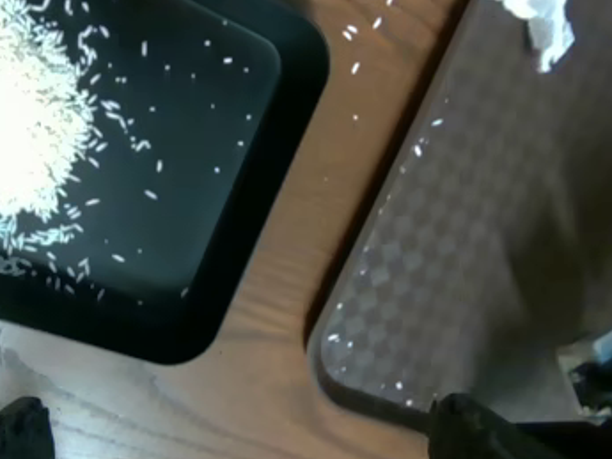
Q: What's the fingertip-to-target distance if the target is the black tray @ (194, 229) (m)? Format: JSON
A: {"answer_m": 0.228}
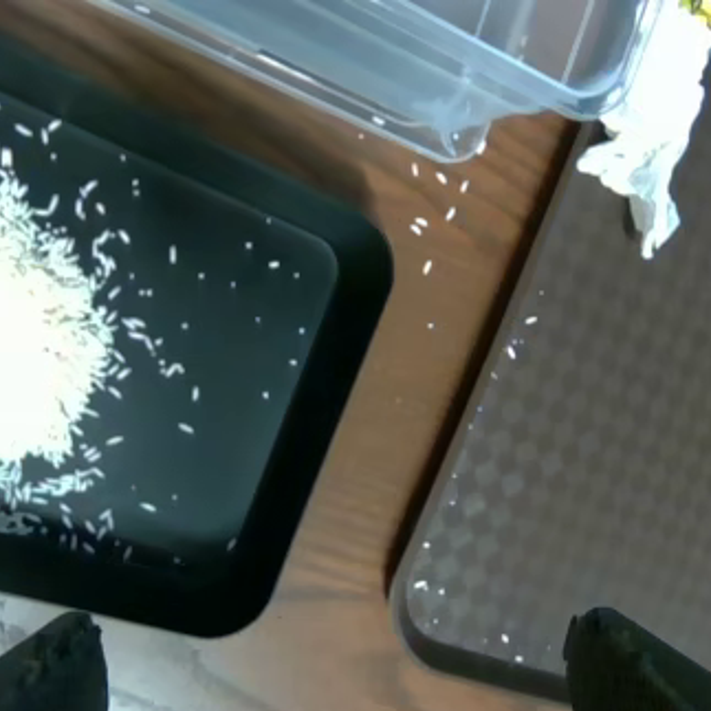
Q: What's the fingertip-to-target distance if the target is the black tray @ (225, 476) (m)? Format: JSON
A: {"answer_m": 0.234}
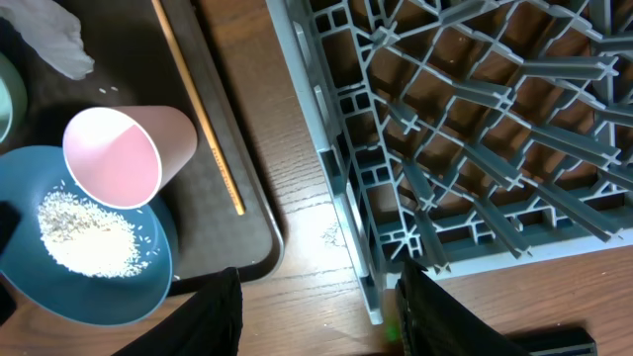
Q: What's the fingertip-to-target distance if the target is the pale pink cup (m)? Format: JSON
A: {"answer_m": 0.261}
